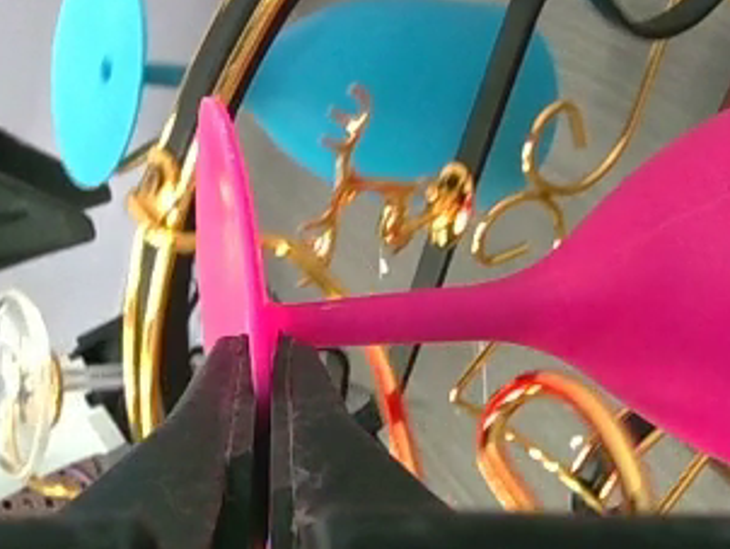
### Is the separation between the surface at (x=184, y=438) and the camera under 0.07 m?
No

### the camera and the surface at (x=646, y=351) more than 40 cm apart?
No

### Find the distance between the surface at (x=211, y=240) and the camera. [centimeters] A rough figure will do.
17 cm

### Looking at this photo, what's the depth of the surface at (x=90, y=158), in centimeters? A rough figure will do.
30 cm

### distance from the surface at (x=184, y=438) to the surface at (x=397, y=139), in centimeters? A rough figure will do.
26 cm

